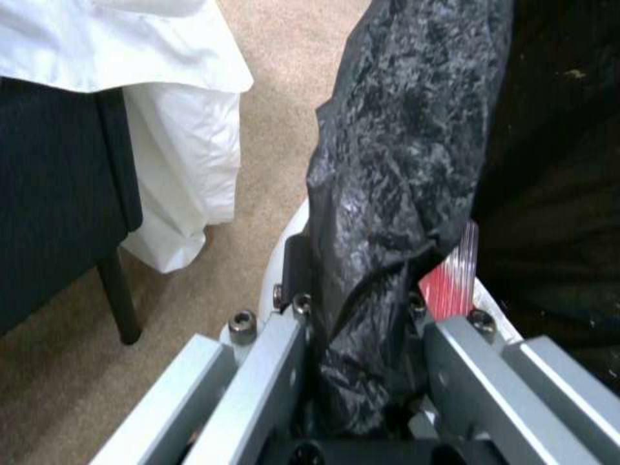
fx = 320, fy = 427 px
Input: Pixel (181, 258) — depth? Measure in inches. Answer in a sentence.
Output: Seen from the camera, pixel (181, 258) lies at a depth of 18.5 in.
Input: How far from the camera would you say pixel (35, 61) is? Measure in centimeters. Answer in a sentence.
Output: The camera sees pixel (35, 61) at a depth of 16.5 cm.
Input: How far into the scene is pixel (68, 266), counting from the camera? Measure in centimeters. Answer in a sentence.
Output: Pixel (68, 266) sits 26.4 cm from the camera.
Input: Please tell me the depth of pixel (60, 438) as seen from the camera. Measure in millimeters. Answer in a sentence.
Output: The z-distance from the camera to pixel (60, 438) is 368 mm.
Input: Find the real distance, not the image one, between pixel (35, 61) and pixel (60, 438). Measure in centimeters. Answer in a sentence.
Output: The distance separating pixel (35, 61) and pixel (60, 438) is roughly 35.3 cm.
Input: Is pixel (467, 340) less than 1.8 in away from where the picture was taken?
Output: No.
